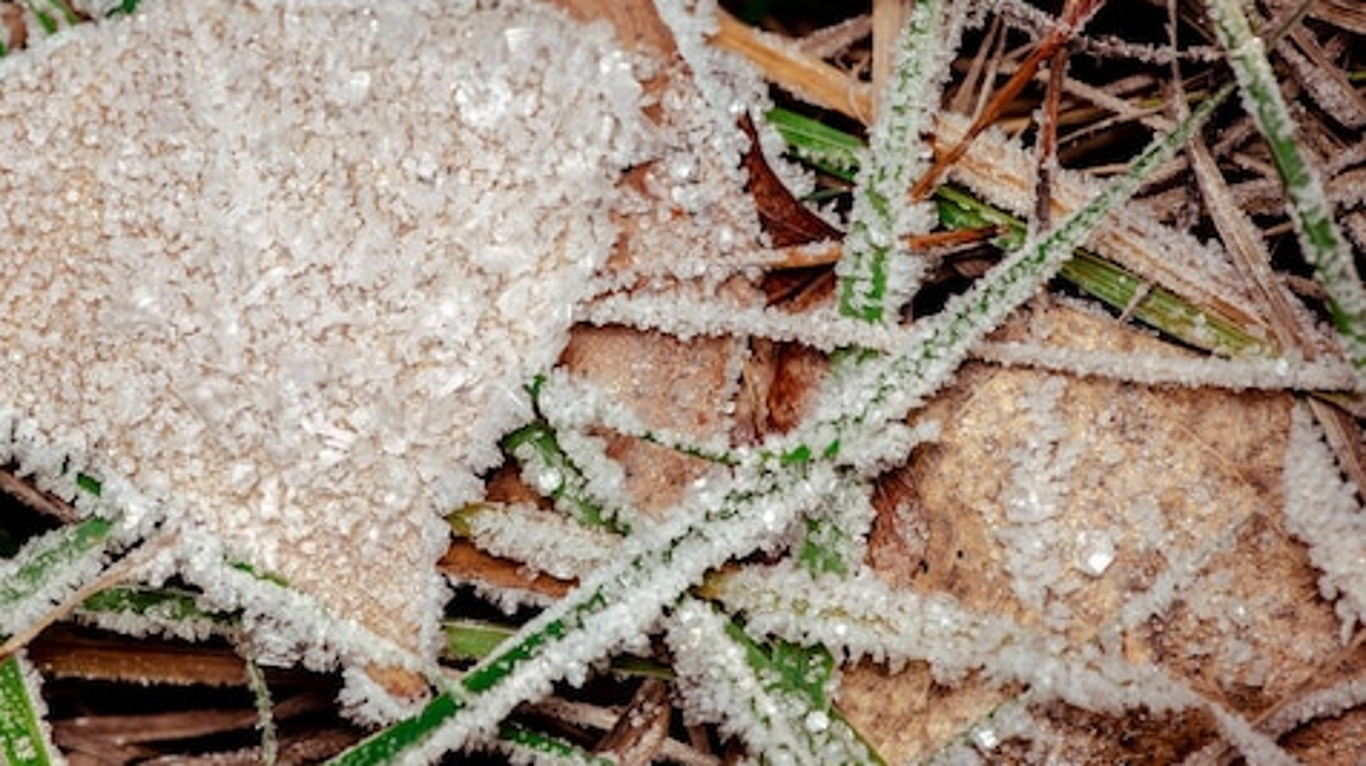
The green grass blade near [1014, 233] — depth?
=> 9.0 cm.
